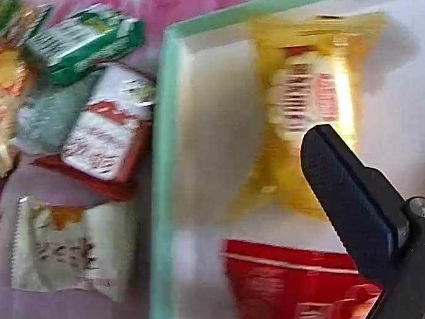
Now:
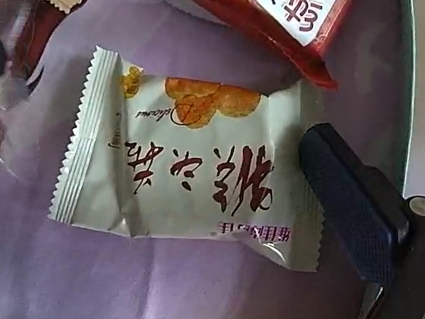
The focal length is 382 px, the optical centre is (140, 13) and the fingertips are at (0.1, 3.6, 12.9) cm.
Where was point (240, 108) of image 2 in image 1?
[77, 217]
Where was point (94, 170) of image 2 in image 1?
[28, 259]
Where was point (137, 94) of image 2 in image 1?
[38, 217]
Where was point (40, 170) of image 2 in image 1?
[7, 265]
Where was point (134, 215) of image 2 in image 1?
[46, 279]
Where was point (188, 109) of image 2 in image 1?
[57, 222]
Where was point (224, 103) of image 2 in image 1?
[70, 216]
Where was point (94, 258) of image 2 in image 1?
[39, 309]
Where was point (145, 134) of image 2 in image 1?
[42, 237]
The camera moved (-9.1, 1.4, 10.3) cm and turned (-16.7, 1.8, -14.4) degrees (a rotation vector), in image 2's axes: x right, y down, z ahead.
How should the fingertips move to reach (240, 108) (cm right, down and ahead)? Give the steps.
In image 1: (77, 217)
Lens distortion: too large to triangulate
Depth ≈ 11.2 cm
Right of the camera ≈ 3.1 cm
Down from the camera ≈ 2.9 cm
From the fingertips = (right, down, depth) - fingertips = (3.1, 2.9, 11.2) - (0.1, 3.6, 12.9) = (3.0, -0.7, -1.7) cm
Between the fingers? maybe
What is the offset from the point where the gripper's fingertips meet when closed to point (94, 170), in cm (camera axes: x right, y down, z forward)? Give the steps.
In image 1: (28, 259)
Lens distortion: too large to triangulate
Depth ≈ 12.8 cm
Right of the camera ≈ -1.6 cm
Down from the camera ≈ 5.6 cm
From the fingertips = (right, down, depth) - fingertips = (-1.6, 5.6, 12.8) - (0.1, 3.6, 12.9) = (-1.7, 2.0, -0.1) cm
Between the fingers? no
